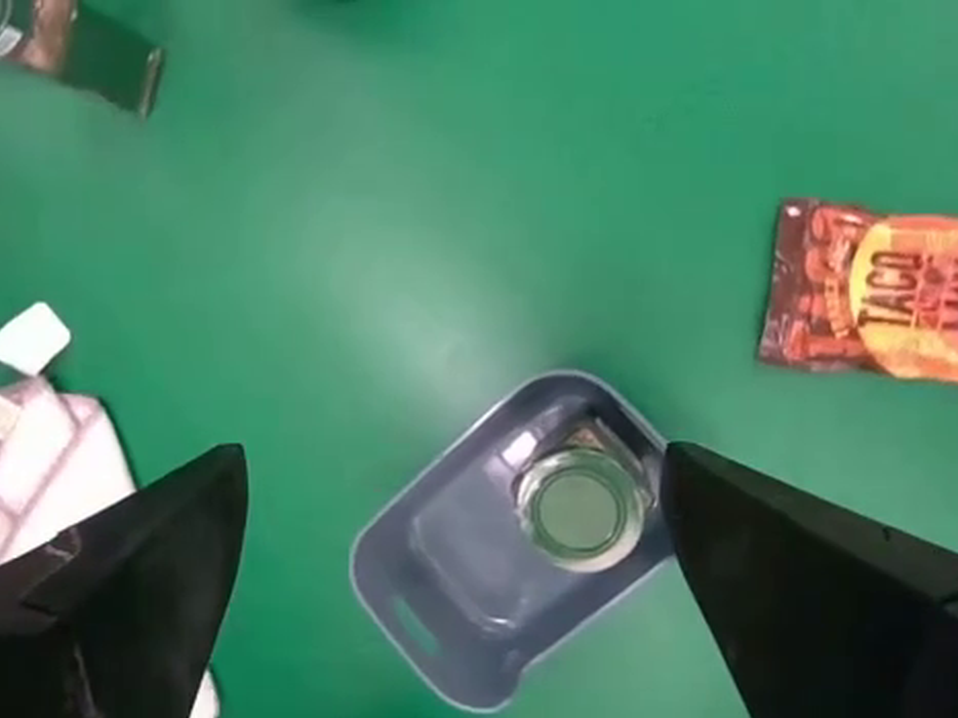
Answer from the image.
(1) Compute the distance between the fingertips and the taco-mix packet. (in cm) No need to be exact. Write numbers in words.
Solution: twenty-eight centimetres
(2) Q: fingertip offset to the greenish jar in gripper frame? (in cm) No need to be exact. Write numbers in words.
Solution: right by five centimetres, down by eight centimetres, forward by eleven centimetres
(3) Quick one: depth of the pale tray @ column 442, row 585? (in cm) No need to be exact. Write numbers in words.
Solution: thirty-six centimetres
